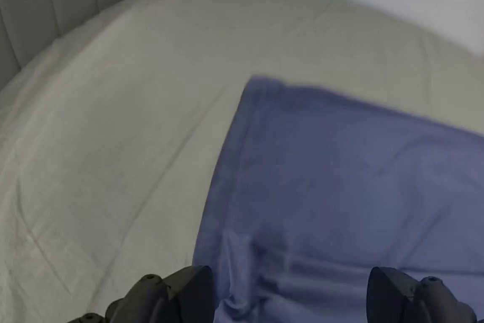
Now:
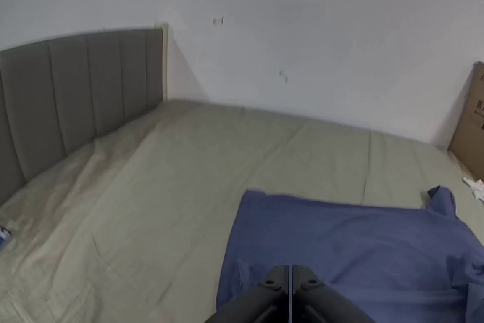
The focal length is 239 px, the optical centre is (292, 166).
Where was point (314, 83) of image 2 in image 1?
out of view
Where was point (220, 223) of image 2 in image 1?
[202, 137]
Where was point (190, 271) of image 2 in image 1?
[140, 240]
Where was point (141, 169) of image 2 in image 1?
[98, 61]
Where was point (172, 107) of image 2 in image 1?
out of view
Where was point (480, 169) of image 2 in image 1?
out of view
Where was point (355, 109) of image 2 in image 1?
out of view
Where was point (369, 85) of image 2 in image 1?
out of view
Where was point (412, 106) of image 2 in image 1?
[470, 9]
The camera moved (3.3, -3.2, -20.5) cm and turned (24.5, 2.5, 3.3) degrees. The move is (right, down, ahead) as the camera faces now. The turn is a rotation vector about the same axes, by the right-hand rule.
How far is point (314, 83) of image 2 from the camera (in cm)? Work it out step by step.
In image 1: out of view, so can't triangulate
Depth ≈ 103.3 cm
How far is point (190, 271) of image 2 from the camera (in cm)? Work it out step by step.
In image 1: (140, 240)
Lens distortion: too large to triangulate
Depth ≈ 32.1 cm
